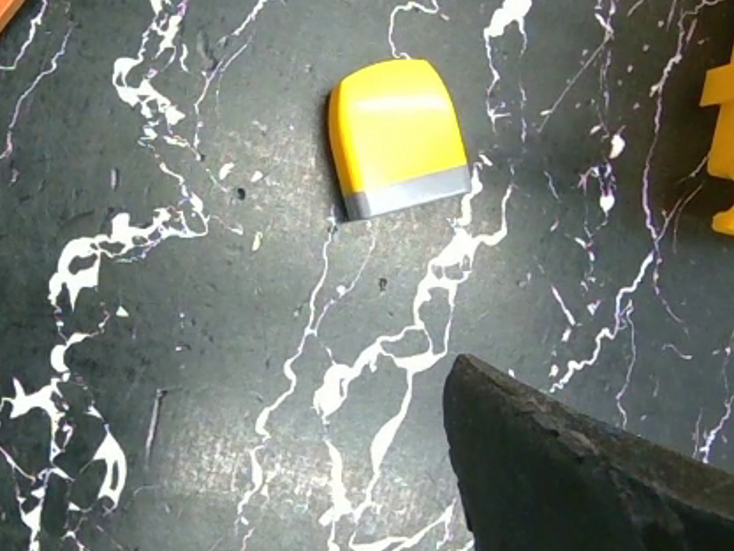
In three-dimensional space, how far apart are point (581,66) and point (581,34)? ~0.5 inches
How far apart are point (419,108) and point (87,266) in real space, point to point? ~5.2 inches
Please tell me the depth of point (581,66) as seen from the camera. ~12.5 inches
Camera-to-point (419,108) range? ~10.8 inches
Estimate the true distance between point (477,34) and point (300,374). ~5.8 inches
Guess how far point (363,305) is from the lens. ~11.6 inches
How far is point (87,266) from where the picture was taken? ~10.5 inches
